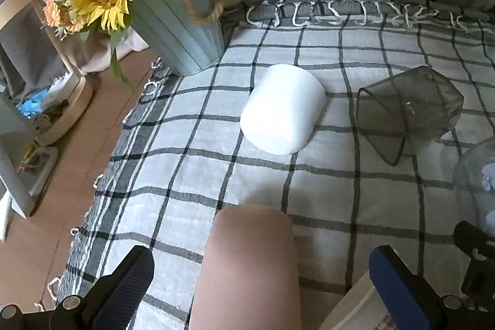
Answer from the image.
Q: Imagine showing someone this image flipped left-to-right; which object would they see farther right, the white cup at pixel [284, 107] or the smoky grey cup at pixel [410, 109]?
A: the white cup
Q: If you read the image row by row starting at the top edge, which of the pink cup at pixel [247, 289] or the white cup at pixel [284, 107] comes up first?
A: the white cup
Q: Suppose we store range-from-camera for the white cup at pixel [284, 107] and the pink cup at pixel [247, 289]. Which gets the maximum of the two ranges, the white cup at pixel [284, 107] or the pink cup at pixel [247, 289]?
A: the white cup
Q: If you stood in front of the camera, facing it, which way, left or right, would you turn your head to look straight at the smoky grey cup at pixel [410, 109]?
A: left
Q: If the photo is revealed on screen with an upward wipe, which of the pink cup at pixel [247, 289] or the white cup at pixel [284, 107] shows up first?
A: the pink cup
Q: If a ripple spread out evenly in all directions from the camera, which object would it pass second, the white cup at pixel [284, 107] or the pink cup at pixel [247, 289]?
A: the white cup
